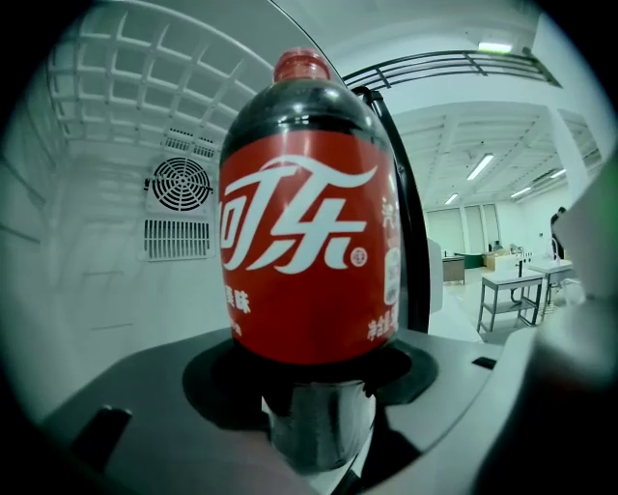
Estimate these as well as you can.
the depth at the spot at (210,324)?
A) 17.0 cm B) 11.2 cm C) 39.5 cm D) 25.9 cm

A) 17.0 cm

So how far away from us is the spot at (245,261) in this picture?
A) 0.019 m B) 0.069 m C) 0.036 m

B) 0.069 m

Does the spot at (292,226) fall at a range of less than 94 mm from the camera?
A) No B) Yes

B) Yes

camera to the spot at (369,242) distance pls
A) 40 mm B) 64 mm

B) 64 mm

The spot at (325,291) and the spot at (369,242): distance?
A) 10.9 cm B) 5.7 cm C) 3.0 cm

C) 3.0 cm

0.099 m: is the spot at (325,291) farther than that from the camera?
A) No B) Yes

A) No

